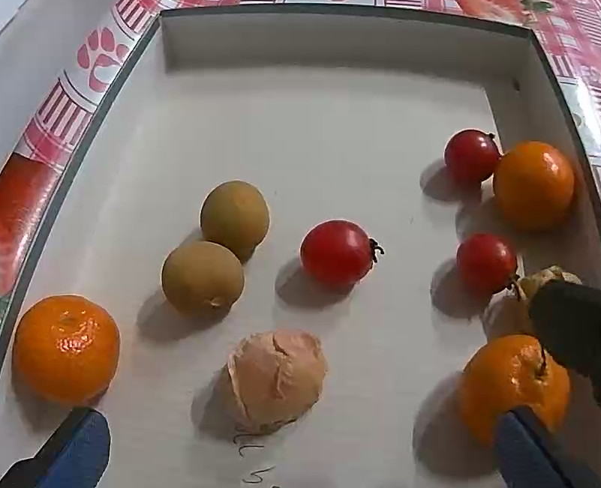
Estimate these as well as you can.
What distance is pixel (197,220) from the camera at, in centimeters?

It's about 19.0 cm away.

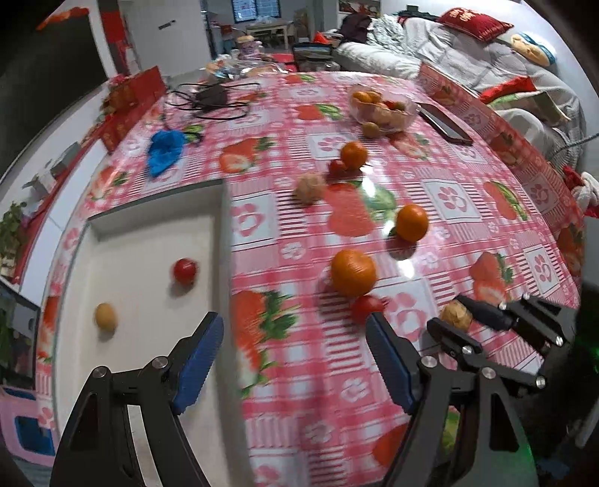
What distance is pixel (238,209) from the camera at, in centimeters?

It's about 23.7 cm away.

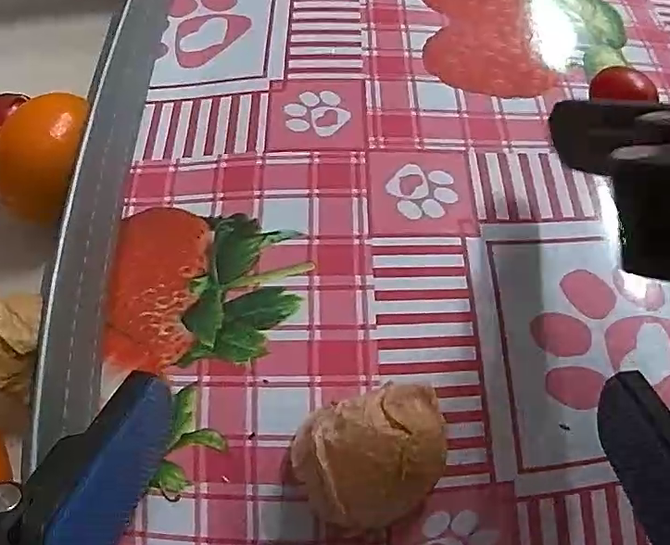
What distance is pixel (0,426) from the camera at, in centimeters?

It's about 12.4 cm away.

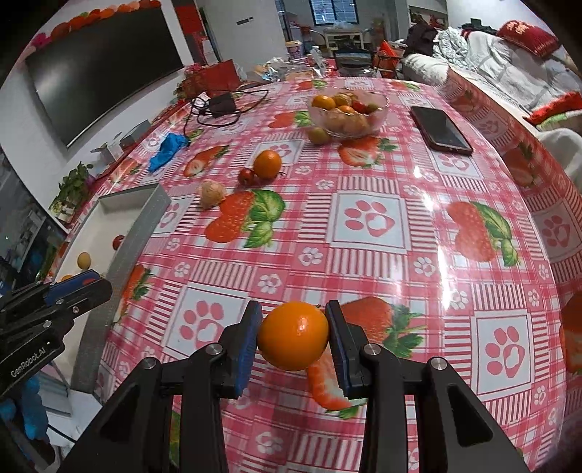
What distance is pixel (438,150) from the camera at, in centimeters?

It's about 24.6 cm away.

